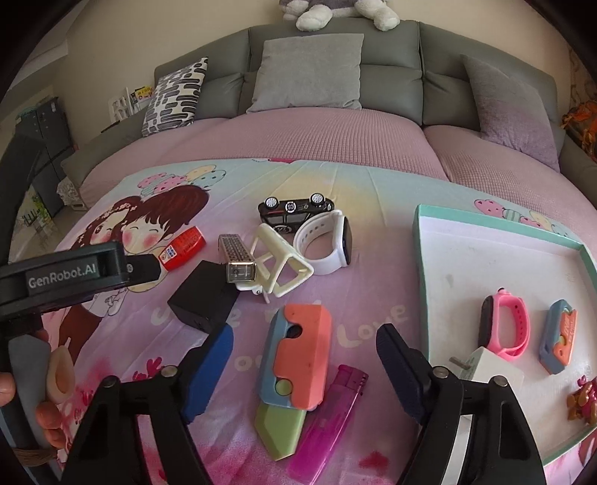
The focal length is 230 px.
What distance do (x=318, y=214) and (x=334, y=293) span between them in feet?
0.257

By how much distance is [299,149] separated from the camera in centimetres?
40.1

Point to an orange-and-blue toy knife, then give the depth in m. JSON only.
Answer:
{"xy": [299, 358], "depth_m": 0.130}

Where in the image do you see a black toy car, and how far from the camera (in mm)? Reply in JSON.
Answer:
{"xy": [294, 209], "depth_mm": 211}

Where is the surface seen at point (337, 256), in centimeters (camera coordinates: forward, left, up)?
(18.0, -2.7, 0.6)

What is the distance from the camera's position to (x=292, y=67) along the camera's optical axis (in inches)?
23.12

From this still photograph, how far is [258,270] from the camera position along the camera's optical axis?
162mm

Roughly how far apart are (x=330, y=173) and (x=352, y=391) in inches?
10.75

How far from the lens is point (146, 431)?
0.342ft

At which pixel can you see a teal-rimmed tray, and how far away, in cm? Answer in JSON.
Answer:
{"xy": [421, 268], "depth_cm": 15.3}

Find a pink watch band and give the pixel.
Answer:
[503,328]

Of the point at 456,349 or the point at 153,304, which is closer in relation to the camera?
the point at 456,349

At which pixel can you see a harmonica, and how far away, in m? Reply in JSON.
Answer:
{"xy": [238, 257], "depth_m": 0.157}

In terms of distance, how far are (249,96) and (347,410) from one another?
1.123 meters

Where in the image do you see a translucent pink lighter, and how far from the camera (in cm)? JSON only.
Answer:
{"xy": [332, 422], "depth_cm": 10.9}

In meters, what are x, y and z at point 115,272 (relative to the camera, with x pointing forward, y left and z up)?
(0.076, 0.082, -0.004)

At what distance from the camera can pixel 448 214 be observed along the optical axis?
0.188 m

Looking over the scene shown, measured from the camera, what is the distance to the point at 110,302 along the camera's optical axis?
0.612ft

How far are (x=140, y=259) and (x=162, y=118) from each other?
3.638 feet

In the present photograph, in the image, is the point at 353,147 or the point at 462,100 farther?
the point at 462,100

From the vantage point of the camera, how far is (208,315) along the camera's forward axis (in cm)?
14.5

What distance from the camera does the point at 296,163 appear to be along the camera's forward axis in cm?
33.7

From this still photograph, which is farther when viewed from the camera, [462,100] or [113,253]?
[462,100]
